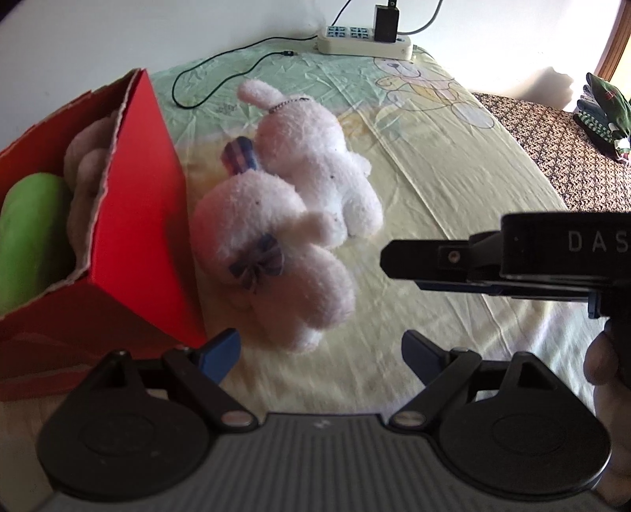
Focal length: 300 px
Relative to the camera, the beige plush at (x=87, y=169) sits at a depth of 4 inches.
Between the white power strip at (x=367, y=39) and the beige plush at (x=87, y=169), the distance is 19 inches.
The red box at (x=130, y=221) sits 4 inches from the camera.
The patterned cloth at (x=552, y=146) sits 21 inches from the camera.
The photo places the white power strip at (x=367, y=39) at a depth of 15 inches.
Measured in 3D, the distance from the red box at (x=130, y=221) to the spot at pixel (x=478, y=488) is 6 inches.
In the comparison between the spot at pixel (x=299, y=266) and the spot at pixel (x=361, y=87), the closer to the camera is the spot at pixel (x=299, y=266).
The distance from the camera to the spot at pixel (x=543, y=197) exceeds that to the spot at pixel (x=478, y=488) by 9 inches.
